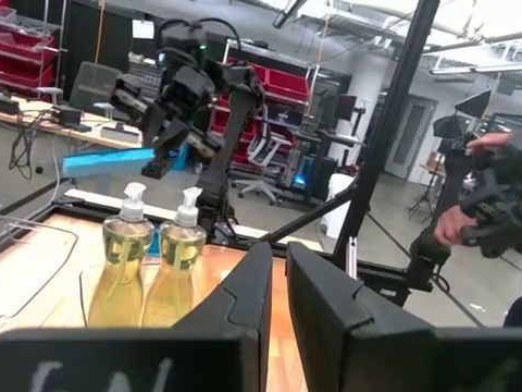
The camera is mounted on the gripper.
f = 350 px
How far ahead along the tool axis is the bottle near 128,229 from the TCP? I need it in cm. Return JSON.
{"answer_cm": 28.7}

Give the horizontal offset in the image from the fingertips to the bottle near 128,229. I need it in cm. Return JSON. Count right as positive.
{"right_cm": -15.5}

